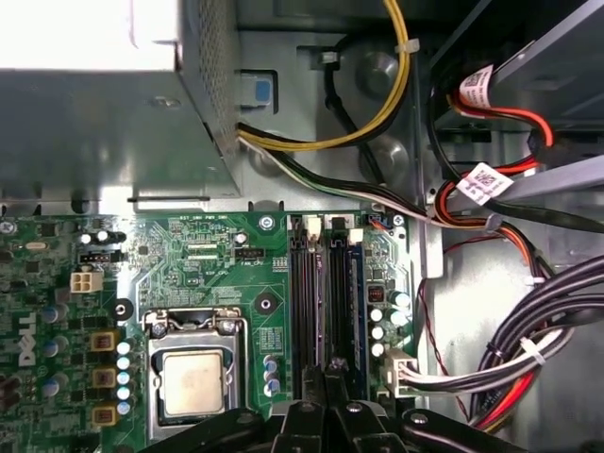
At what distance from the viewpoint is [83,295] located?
0.627 ft

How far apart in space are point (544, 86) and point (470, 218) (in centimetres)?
6.7

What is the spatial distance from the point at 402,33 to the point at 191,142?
0.097 metres

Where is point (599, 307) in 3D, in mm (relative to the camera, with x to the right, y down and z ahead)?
(114, 29, 141)

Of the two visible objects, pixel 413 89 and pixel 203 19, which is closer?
pixel 203 19

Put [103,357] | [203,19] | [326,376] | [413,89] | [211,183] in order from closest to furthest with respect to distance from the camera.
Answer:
[203,19], [326,376], [211,183], [103,357], [413,89]

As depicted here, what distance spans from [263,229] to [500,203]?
113 millimetres

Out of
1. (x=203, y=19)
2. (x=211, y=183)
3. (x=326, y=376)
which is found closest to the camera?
(x=203, y=19)

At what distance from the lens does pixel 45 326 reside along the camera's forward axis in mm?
189

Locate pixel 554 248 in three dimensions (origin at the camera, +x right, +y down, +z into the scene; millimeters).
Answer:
(116, 8, 169)

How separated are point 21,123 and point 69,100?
0.86 inches

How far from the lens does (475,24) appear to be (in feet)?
0.561

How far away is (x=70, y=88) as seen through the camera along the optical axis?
0.066 meters

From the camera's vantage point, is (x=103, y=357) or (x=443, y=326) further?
(x=443, y=326)

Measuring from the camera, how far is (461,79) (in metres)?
0.164

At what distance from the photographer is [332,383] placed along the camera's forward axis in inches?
5.00

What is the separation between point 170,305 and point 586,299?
187 millimetres

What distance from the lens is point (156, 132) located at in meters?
0.093

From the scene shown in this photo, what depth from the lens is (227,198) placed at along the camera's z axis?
8.14 inches

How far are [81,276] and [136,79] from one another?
0.489 ft

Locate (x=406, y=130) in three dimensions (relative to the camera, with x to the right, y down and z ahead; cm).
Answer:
(6.3, -6.0, 22.2)

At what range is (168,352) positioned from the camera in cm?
18.9
